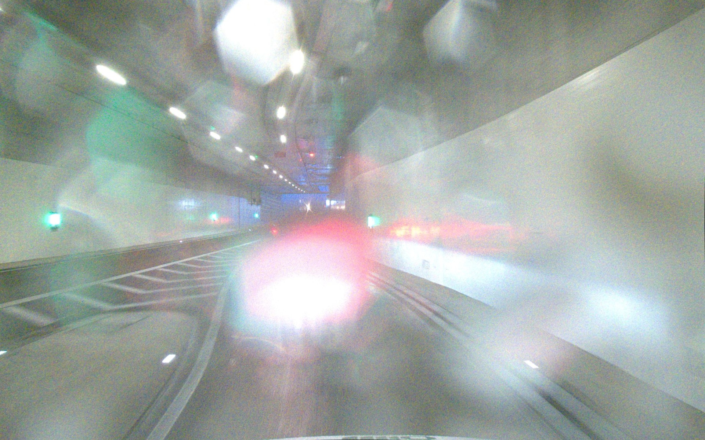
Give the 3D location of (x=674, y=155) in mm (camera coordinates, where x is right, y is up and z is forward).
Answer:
(2690, 493, 5039)

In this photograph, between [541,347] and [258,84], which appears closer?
[541,347]

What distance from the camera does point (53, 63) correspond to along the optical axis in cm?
1411

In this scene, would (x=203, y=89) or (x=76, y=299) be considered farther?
(x=203, y=89)

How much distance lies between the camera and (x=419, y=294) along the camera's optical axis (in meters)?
12.1

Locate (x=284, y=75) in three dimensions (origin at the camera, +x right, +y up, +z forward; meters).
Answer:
(-1.91, 3.51, 15.47)

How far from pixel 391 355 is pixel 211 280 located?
341 inches

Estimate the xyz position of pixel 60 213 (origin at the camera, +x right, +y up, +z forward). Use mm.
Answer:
(-10474, 88, 20869)

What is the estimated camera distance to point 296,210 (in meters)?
22.0

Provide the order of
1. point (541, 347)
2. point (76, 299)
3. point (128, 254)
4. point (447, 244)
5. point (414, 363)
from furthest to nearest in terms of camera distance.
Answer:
point (128, 254)
point (447, 244)
point (76, 299)
point (541, 347)
point (414, 363)

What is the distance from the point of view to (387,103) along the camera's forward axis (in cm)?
1845

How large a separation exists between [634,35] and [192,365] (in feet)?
18.0

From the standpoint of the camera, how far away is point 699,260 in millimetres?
4738

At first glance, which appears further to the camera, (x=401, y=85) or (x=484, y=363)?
(x=401, y=85)

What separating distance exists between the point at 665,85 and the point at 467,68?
6400 mm

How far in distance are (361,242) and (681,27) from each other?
18.3 meters

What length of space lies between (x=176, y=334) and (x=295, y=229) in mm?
14366

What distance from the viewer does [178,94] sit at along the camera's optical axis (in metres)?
17.9

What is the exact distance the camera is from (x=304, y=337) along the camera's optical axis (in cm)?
773

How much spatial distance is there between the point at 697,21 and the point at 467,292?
7.39 metres

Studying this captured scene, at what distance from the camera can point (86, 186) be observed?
23.1 metres

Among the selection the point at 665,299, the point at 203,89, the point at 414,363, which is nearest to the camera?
the point at 665,299

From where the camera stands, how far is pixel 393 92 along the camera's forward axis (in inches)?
688
